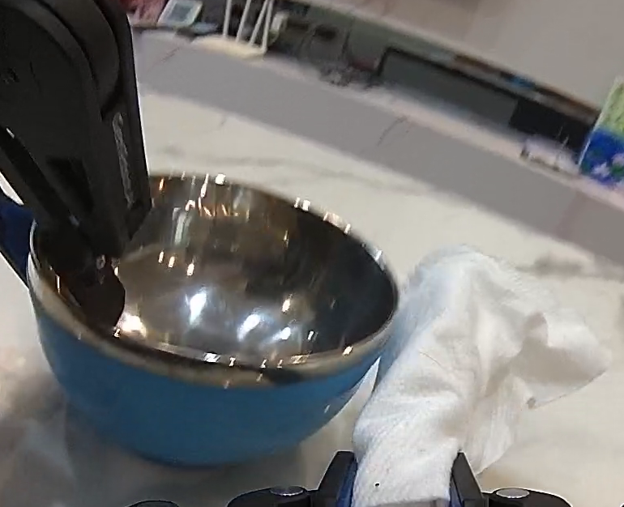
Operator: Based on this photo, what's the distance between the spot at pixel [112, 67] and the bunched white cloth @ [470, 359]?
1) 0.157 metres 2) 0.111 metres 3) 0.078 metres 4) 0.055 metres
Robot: 2
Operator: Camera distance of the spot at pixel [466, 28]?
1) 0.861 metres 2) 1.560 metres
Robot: 2
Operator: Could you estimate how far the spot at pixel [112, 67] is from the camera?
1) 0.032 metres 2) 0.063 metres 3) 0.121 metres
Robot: 3
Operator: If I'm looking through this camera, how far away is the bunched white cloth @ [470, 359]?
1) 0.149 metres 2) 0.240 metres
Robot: 1
